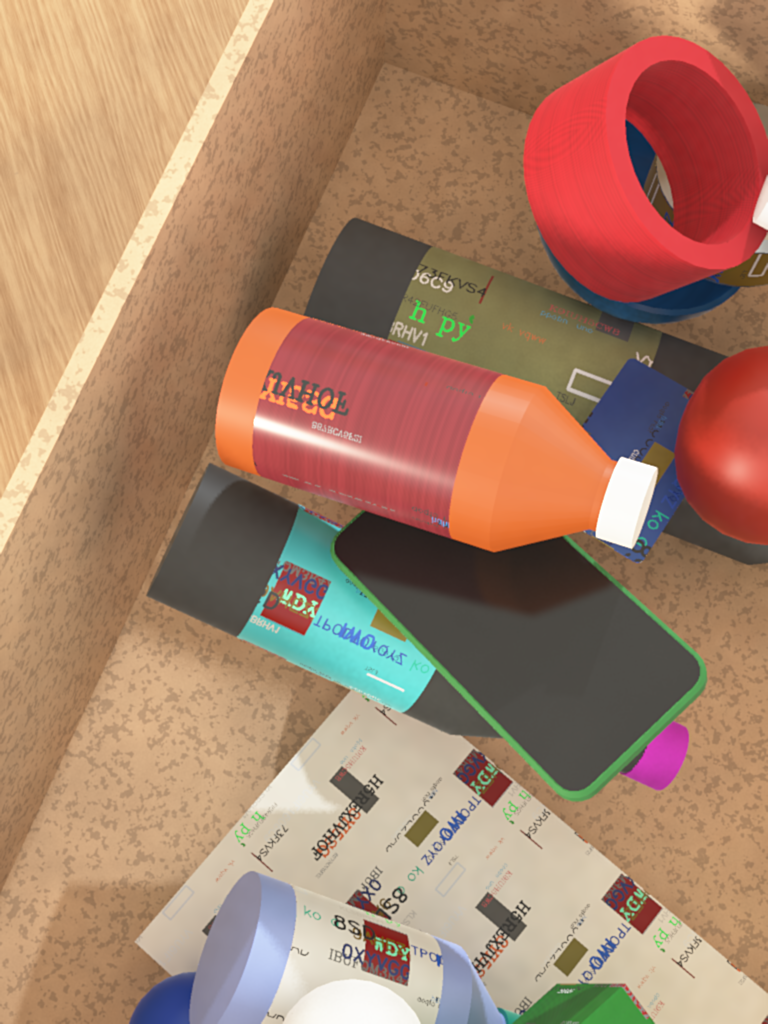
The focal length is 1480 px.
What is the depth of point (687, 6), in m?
0.67
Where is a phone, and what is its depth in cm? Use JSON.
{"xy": [531, 644], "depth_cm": 54.2}
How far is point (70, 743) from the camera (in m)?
0.70
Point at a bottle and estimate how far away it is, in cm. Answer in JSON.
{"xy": [419, 438], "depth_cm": 51.7}
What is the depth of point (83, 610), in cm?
63.3
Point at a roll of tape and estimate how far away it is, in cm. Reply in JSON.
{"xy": [606, 191], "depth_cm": 56.7}
